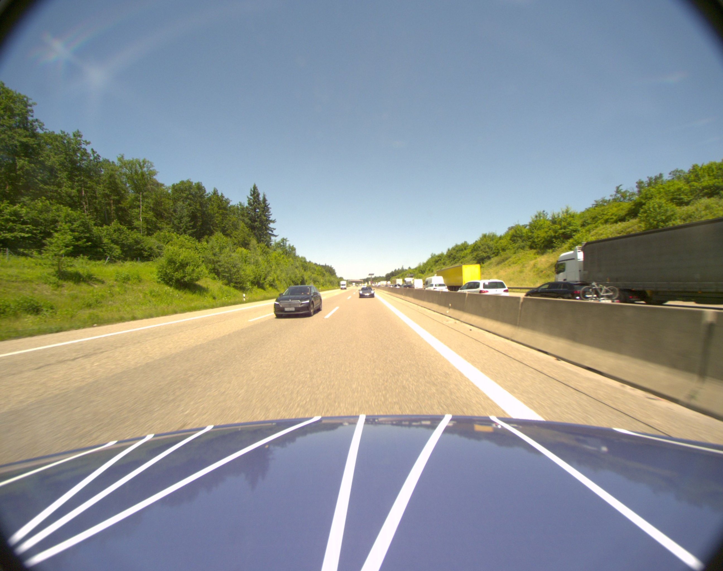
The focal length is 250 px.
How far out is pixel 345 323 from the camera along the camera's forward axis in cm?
1110

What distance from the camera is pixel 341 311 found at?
636 inches

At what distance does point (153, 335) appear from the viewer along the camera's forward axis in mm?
9598

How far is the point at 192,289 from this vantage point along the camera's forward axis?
86.4ft

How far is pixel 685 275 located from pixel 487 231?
7098 centimetres

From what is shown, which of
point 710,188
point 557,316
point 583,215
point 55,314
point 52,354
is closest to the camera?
point 557,316

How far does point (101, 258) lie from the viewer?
25.9 meters

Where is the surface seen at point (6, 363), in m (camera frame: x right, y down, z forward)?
(-8.95, 1.88, 6.38)

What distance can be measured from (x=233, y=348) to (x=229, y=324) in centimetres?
546

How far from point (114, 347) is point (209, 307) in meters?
13.6

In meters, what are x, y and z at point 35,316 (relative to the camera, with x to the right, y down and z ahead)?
(-16.02, 1.37, 12.40)

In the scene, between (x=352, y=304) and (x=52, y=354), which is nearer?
(x=52, y=354)

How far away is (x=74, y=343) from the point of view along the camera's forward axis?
340 inches

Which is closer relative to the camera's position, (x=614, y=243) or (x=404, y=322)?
(x=404, y=322)

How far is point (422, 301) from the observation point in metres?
17.5

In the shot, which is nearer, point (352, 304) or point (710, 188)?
point (352, 304)

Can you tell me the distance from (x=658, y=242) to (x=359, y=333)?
1573 centimetres

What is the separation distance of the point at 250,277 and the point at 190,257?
46.2ft

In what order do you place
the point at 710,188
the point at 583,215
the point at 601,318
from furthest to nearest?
1. the point at 583,215
2. the point at 710,188
3. the point at 601,318

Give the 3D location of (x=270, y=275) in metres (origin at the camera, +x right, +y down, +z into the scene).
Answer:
(-17.75, -2.37, 48.70)

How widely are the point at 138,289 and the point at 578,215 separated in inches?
2571

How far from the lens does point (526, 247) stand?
179 feet

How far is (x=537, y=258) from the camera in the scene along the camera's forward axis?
46563 millimetres
